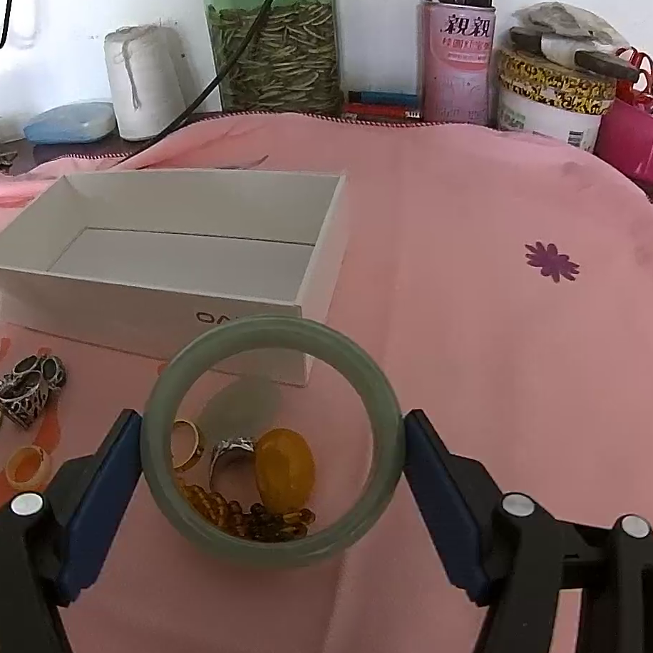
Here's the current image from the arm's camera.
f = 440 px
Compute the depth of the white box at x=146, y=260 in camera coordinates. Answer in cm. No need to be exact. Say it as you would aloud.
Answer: Twenty-five centimetres
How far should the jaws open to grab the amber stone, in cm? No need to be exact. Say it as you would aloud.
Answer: Two centimetres
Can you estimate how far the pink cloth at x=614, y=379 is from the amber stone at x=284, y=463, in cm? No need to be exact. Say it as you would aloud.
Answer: Fifteen centimetres
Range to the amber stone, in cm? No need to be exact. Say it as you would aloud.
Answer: Fourteen centimetres
